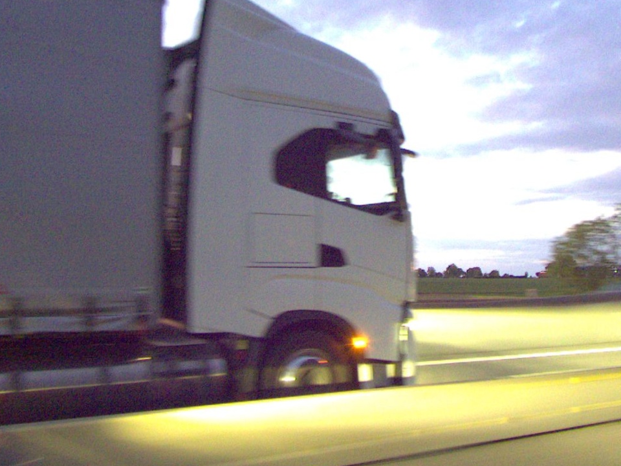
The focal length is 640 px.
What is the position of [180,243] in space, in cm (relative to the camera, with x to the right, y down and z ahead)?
(-108, 9, 535)

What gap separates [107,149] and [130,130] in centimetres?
23

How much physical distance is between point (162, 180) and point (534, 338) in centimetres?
976

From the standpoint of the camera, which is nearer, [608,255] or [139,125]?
[139,125]

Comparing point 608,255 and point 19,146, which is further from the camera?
point 608,255

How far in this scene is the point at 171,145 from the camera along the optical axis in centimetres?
515

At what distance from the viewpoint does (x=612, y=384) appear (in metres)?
6.38

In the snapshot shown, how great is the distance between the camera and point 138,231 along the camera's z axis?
5183 millimetres

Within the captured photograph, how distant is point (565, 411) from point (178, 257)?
393cm

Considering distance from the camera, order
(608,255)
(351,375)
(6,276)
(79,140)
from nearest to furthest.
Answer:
(6,276)
(79,140)
(351,375)
(608,255)

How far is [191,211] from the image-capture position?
5.43 m

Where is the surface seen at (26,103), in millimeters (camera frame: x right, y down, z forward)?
(-2108, -912, 4851)

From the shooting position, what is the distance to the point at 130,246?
511 cm

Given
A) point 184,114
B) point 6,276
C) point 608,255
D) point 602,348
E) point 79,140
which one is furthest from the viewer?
point 608,255

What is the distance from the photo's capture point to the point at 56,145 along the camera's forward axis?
4.88 meters

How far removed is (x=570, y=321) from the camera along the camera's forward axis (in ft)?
44.5

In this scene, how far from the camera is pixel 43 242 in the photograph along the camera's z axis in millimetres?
4798

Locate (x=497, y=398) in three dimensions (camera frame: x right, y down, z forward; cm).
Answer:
(169, 143, 561)

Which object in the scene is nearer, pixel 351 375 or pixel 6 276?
pixel 6 276

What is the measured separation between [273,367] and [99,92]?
2663mm

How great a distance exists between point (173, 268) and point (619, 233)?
184ft

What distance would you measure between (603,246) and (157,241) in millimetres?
52612

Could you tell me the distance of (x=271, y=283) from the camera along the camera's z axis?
5.80m
